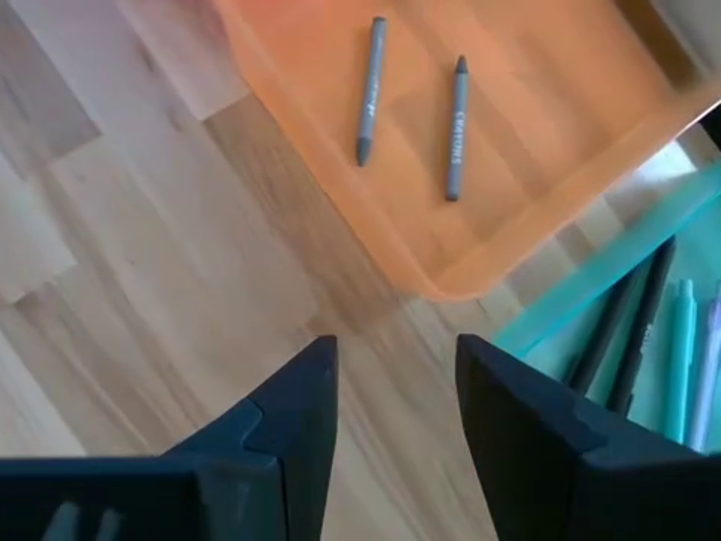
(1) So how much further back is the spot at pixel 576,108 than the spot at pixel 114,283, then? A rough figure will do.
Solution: 7 cm
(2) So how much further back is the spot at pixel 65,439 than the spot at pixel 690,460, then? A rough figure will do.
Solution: 18 cm
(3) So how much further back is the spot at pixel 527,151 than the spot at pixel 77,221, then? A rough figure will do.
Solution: 6 cm
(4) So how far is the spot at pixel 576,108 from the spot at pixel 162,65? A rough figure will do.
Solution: 25 cm
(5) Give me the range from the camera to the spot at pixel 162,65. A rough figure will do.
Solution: 26 cm
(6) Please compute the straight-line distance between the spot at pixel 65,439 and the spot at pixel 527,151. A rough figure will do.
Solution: 29 cm
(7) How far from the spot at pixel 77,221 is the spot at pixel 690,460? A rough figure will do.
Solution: 26 cm
